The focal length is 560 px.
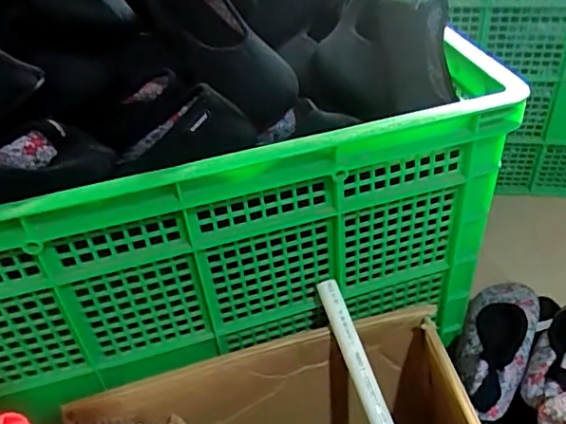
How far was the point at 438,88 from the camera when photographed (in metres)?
0.695

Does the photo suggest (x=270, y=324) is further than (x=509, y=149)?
No

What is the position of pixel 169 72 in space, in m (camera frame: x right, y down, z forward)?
(-0.121, -0.149, 0.596)

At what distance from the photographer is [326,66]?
661 millimetres

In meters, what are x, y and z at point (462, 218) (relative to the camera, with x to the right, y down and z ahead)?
(0.218, 0.008, 0.671)

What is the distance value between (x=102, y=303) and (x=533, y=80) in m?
0.929

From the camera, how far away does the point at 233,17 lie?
2.194 ft

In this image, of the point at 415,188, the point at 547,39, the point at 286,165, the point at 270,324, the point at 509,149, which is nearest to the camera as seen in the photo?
the point at 286,165

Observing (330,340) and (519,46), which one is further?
(519,46)

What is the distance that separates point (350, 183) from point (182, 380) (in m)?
0.290

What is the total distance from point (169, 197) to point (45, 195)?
0.357 feet

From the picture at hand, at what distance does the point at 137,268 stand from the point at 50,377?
0.599 feet

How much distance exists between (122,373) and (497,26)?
2.957 feet

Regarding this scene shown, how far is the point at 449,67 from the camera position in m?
0.687

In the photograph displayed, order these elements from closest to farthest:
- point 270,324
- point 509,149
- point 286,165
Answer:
point 286,165, point 270,324, point 509,149

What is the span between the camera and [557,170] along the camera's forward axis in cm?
122.6

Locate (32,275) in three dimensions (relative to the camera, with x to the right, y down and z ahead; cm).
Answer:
(-24.5, 6.2, 54.5)

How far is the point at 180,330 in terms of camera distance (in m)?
0.648

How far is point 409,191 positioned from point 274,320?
227 mm

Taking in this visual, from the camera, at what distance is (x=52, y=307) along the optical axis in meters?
0.576

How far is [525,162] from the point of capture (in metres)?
1.221

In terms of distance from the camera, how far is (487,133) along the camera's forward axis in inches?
23.41

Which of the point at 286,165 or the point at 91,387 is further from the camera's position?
the point at 91,387
